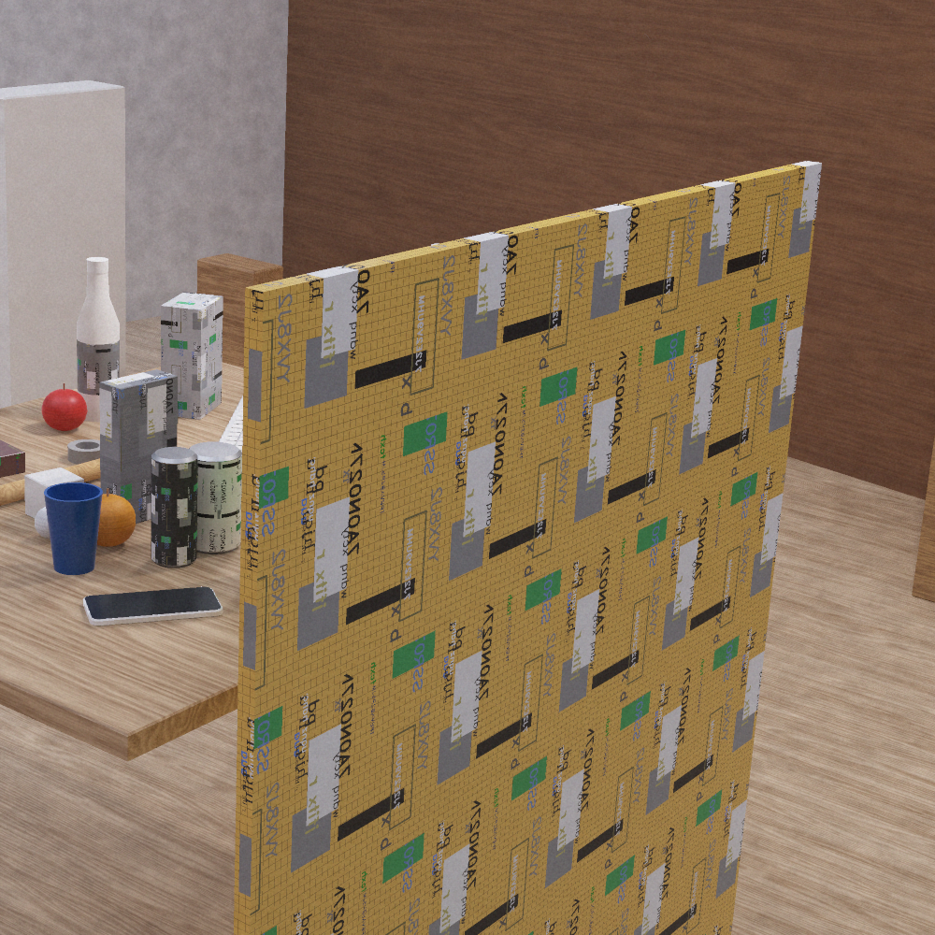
[request] Guess how far the can at (174, 507) is from the lens.
[reply] 2.14 m.
[request] Guess how far the box at (136, 434) is from the lens.
[reply] 2.26 m.
[request] Guess how far the spot at (71, 373) is from the lens.
[reply] 4.58 m.
